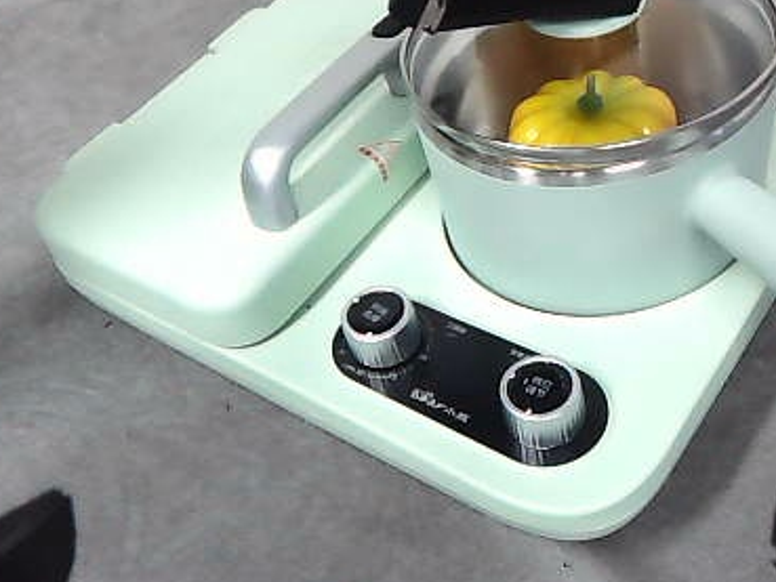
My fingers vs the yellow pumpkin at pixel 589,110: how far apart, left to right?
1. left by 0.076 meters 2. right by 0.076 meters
2.

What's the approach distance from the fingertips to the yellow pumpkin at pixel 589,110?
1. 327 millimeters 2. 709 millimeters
1.

